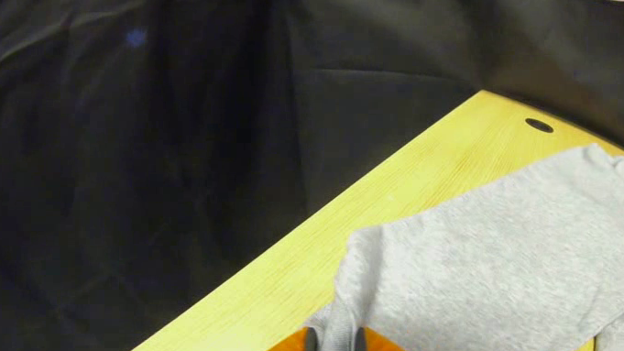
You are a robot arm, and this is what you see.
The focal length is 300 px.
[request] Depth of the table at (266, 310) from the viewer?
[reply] 15.8 cm.
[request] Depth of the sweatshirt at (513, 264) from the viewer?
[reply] 15.7 cm.
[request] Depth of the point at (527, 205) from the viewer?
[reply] 20.5 cm.
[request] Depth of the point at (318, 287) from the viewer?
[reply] 17.0 cm.
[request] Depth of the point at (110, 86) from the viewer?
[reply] 28.7 cm.
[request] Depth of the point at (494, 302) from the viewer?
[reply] 13.5 cm.
